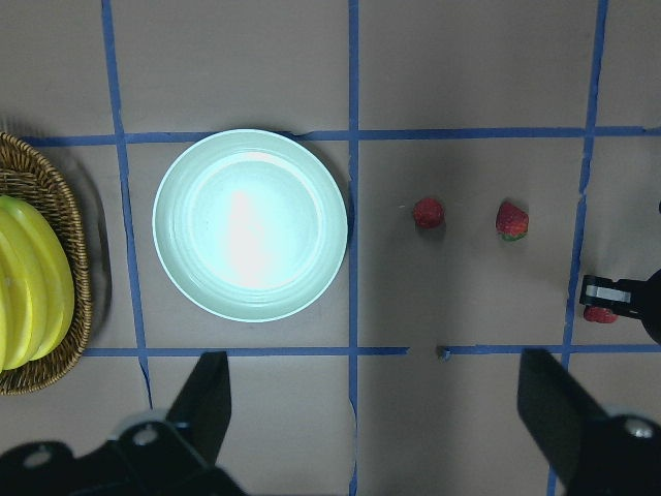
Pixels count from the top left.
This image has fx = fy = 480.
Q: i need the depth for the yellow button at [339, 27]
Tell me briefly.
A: This photo doesn't show any yellow button.
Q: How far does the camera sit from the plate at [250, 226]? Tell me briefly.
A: Somewhere near 50.1 cm.
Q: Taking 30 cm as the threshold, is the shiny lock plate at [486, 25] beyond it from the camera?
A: I can't find the shiny lock plate in this picture.
